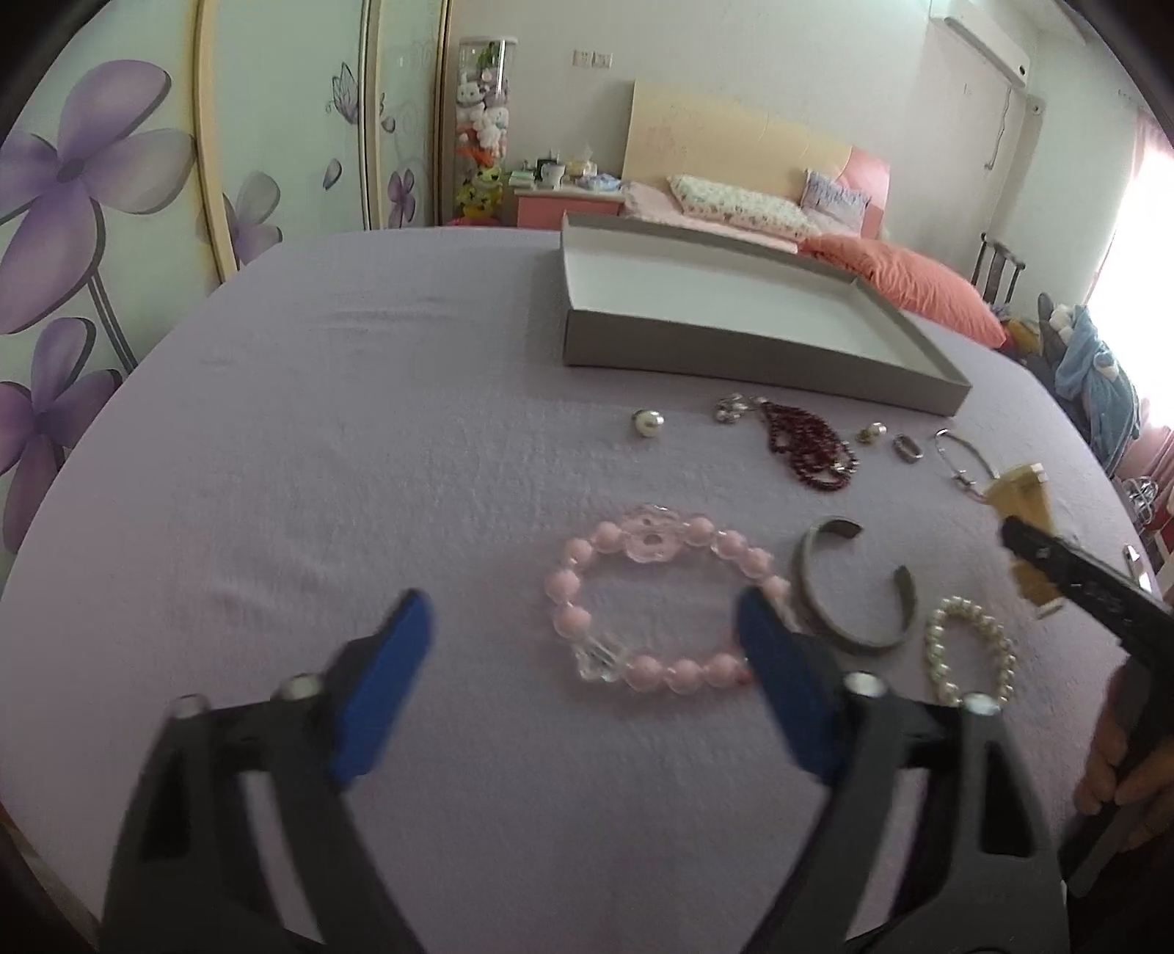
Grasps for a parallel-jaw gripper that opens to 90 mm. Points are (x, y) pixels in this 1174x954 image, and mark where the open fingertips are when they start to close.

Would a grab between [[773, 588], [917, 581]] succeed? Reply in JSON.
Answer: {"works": false, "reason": "blocked"}

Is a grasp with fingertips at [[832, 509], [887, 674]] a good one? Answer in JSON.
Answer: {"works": true}

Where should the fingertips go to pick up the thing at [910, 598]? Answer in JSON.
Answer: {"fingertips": [[793, 513], [912, 665]]}

